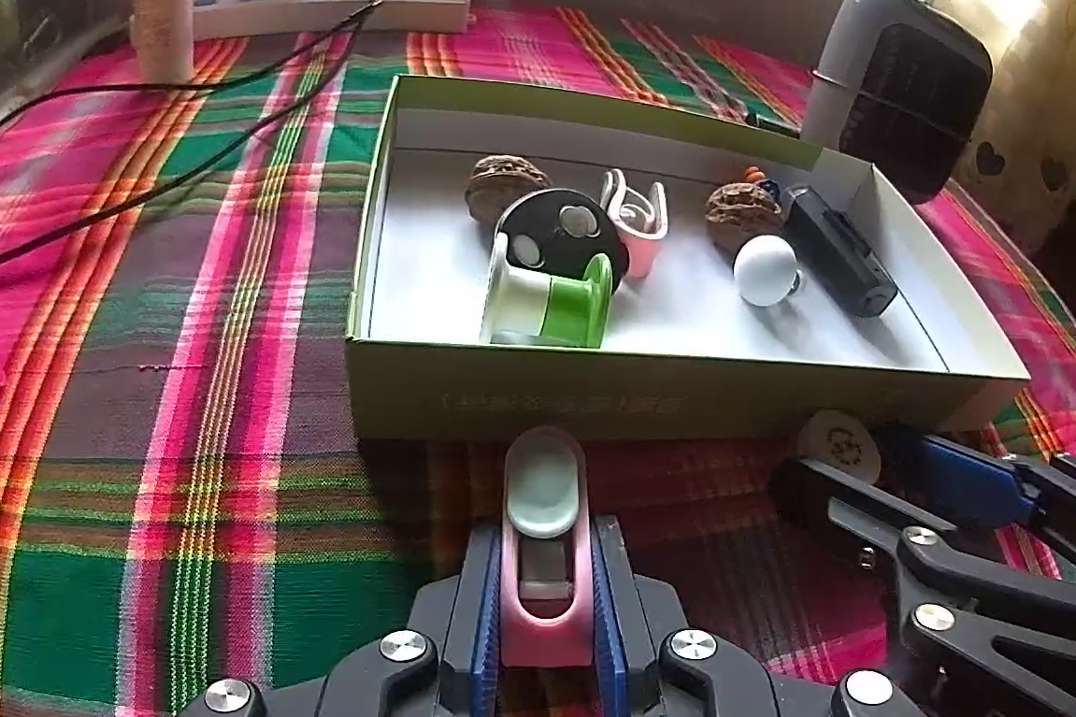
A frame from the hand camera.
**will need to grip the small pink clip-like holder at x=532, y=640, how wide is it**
1.7 cm

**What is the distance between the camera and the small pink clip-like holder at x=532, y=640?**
9.9 cm

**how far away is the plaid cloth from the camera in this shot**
11.3 cm

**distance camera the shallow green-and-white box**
12.6 cm

